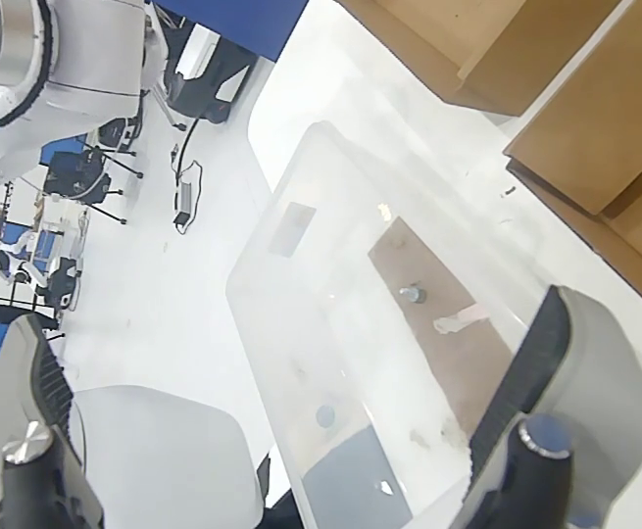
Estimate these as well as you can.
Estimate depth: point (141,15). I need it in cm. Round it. 36 cm or so.
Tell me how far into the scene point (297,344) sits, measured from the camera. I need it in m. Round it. That's 0.46 m.
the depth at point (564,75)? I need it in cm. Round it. Its depth is about 35 cm.
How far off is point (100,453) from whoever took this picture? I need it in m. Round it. Around 0.39 m.
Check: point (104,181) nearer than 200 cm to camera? nope
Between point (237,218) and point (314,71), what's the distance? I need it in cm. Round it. Estimated: 177 cm.
